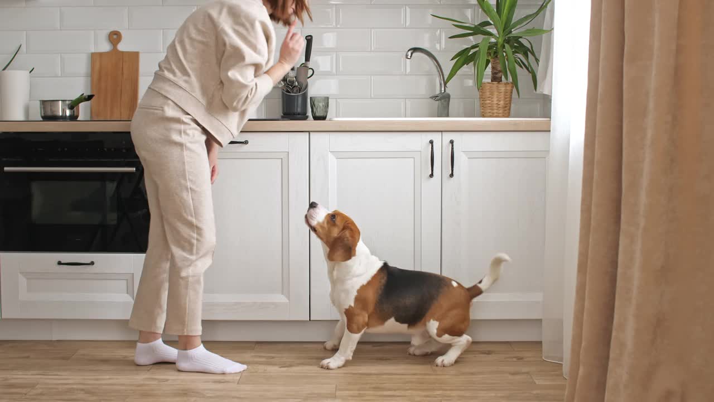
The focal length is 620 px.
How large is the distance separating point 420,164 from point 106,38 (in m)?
1.67

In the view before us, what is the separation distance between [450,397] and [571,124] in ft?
3.19

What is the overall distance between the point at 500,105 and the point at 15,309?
2162mm

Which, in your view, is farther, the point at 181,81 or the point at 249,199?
the point at 249,199

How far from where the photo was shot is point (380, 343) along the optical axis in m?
2.50

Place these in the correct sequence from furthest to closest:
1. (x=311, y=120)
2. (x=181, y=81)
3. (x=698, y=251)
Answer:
(x=311, y=120), (x=181, y=81), (x=698, y=251)

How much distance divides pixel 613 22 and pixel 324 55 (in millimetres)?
1815

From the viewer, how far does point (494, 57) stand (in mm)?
2732

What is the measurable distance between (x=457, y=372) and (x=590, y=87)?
1.11 metres

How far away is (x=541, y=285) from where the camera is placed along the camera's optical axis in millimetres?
2455

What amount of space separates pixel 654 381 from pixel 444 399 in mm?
768

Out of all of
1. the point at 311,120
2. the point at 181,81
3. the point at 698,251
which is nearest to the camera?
the point at 698,251

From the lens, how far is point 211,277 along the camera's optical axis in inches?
96.2

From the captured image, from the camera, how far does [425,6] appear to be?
9.72 ft

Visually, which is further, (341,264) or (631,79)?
(341,264)

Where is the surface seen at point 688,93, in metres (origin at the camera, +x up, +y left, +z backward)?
(0.21, -0.64, -1.20)

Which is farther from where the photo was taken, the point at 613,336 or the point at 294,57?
the point at 294,57

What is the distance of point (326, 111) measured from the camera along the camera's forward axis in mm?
2594

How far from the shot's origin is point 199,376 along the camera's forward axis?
6.90 feet

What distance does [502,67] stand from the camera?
8.74 feet

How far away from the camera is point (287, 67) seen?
2174 mm

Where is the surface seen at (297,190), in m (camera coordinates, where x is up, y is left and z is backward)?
(0.04, 0.23, -2.41)

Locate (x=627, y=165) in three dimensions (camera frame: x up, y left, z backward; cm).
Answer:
(7, -56, -128)
